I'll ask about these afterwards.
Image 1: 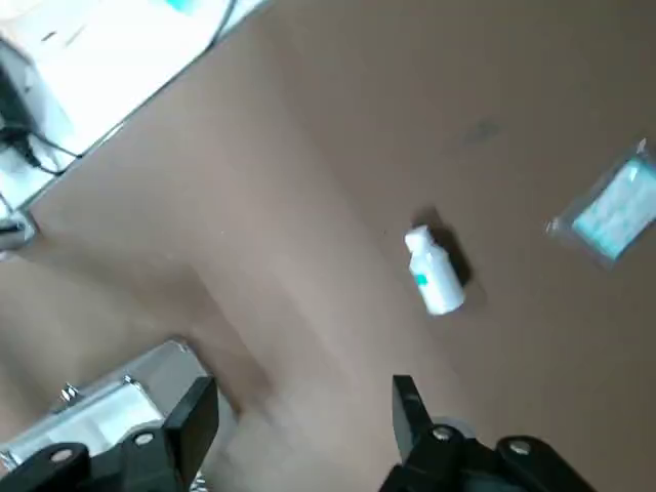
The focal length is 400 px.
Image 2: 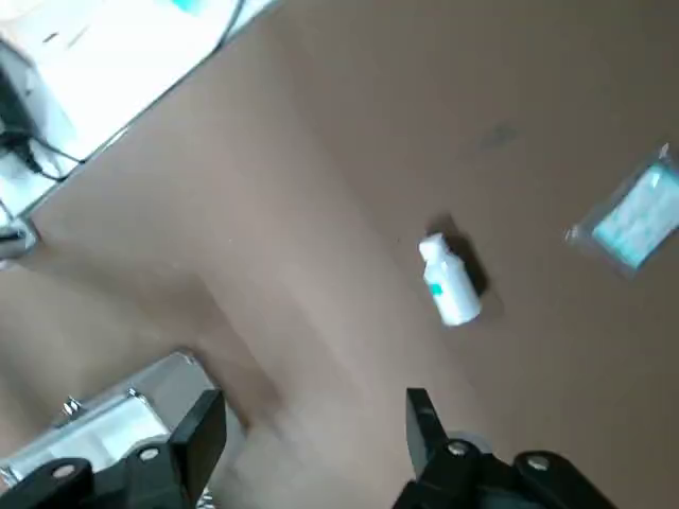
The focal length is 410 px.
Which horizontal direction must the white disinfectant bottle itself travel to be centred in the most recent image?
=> left
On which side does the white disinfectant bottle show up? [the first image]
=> right
